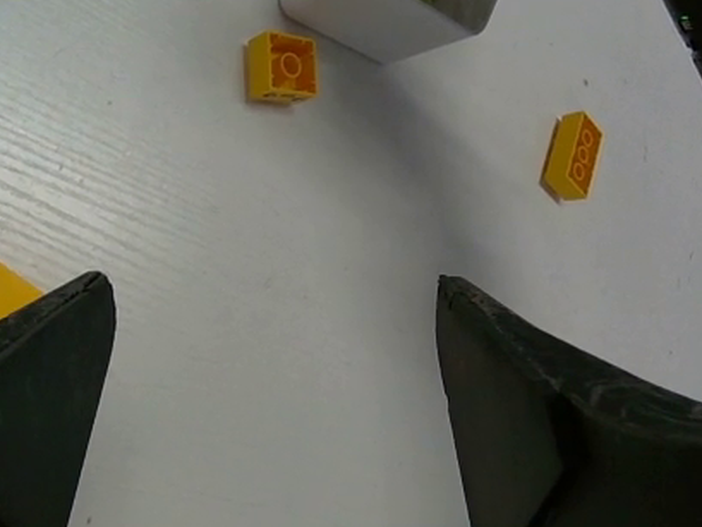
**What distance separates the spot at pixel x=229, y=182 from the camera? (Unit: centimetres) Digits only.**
34.6

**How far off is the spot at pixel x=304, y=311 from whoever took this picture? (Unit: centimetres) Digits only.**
37.5

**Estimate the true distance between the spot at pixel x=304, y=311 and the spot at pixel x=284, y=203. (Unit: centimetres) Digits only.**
6.1

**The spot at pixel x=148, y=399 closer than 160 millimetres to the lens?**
No.

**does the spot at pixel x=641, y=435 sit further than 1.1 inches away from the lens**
Yes.

